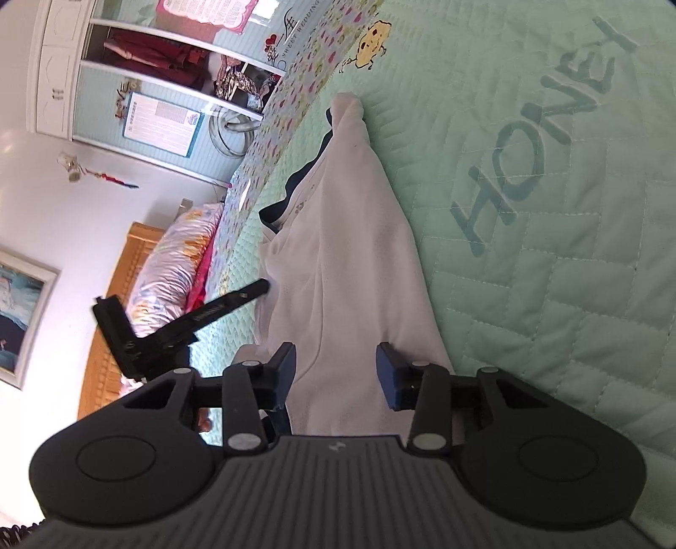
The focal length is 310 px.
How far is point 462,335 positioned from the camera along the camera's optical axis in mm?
106

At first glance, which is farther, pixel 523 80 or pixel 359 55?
pixel 359 55

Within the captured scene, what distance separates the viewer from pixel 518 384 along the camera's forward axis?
0.074 metres

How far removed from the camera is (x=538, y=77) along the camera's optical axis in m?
0.089

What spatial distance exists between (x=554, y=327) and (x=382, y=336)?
0.239ft

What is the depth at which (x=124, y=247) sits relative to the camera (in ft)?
4.977

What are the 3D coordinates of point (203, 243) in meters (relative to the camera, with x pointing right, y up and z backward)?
(-0.622, 0.152, -1.318)

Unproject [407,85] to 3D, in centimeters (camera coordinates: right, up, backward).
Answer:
(4.5, 12.9, -18.0)

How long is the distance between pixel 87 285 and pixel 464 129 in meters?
2.020

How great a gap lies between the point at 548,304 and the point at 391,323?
69 millimetres

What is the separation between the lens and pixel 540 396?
0.067 meters

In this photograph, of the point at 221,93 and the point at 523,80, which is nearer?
the point at 523,80

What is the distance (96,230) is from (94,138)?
38.13 inches

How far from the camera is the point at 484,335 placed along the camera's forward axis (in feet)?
0.320

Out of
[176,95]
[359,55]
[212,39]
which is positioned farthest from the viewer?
[176,95]

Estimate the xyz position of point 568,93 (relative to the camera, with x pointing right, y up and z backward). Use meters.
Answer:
(0.083, 0.067, -0.076)

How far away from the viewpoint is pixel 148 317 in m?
1.023

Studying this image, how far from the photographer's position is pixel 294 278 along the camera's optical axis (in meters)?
0.221

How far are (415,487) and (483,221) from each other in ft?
0.313

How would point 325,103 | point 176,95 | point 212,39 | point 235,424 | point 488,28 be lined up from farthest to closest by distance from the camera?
point 176,95 > point 212,39 > point 325,103 > point 488,28 > point 235,424

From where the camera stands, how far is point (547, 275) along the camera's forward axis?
0.264 feet

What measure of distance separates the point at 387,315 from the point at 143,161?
8.858 feet

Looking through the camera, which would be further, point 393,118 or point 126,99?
point 126,99
